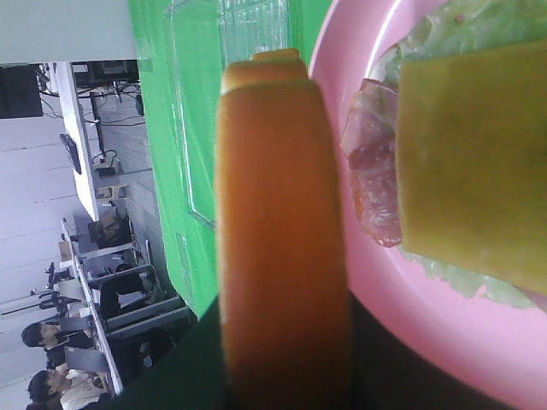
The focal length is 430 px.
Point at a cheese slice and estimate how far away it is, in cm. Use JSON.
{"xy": [472, 154], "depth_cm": 15.2}
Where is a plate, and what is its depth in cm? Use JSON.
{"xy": [489, 343], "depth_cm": 18.7}
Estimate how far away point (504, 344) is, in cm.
18.2
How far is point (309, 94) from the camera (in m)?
0.07
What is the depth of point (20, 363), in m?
3.22
